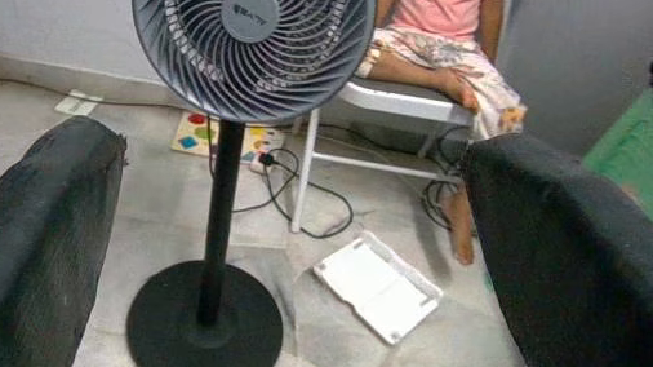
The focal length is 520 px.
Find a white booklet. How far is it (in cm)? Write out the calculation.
Location: (389, 293)
Endpoints: (344, 248), (419, 321)
Apparent size = √((419 − 344)² + (321 − 248)²) = 105 px
Real size ≈ 21.1 cm
Depth = focal length × real size ÷ apparent size = 520 × 21.1 ÷ 105 = 104.5 cm
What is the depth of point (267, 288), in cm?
106.7
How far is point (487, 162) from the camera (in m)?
0.09
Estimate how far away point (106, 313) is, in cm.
97.8
